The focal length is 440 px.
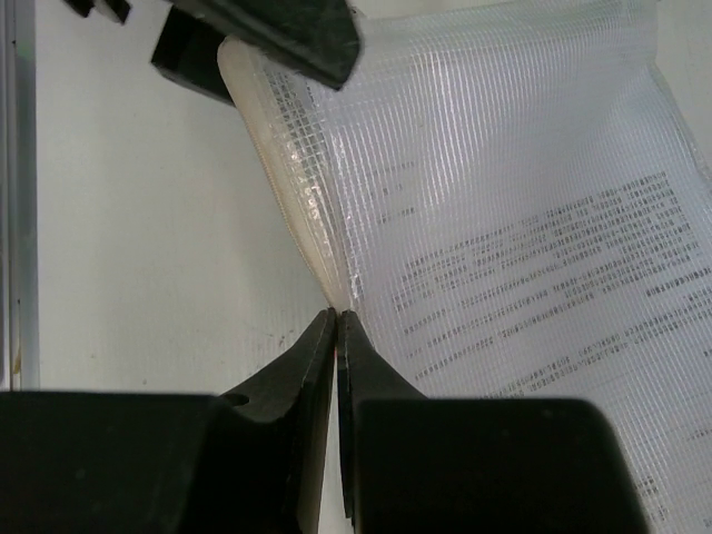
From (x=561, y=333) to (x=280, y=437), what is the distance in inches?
8.27

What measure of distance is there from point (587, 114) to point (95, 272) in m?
0.304

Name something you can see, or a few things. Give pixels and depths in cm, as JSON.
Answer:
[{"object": "pouch", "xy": [502, 223], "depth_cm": 22.8}]

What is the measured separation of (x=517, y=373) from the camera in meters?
0.218

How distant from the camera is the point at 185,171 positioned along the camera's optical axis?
27.2 cm

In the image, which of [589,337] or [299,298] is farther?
[299,298]

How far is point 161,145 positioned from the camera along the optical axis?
27.6cm

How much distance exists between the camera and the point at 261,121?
0.497 feet

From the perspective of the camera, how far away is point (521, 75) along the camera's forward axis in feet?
0.727

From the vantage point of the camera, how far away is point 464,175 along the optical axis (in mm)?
221

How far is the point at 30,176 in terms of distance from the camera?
0.937 feet

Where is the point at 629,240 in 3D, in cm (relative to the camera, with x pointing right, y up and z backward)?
(14.4, 1.7, -22.8)

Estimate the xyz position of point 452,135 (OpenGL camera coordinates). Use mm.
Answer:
(48, 69, -216)

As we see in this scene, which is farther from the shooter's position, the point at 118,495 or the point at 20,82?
the point at 20,82

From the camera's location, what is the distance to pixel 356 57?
10.5cm

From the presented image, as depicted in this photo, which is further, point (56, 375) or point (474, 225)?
point (56, 375)

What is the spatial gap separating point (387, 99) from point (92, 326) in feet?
0.719

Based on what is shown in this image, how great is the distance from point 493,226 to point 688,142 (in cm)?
11.7
